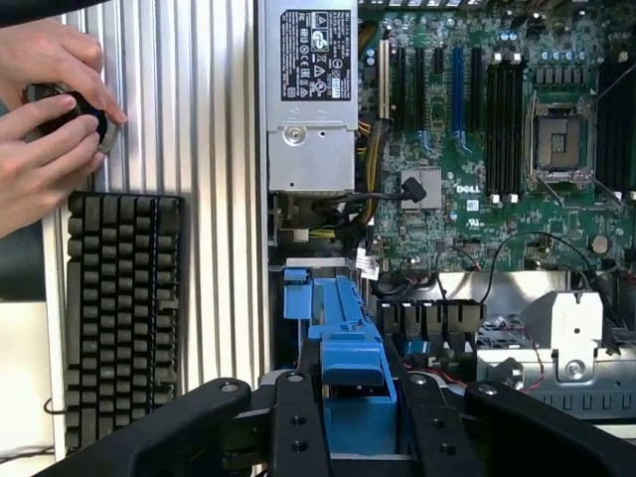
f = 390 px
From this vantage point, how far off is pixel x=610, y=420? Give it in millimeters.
374 mm
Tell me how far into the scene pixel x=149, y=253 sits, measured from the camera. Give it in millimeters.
420 mm
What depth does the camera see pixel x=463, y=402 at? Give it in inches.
4.2 in
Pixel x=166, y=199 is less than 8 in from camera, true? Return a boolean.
false
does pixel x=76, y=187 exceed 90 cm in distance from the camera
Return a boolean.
false
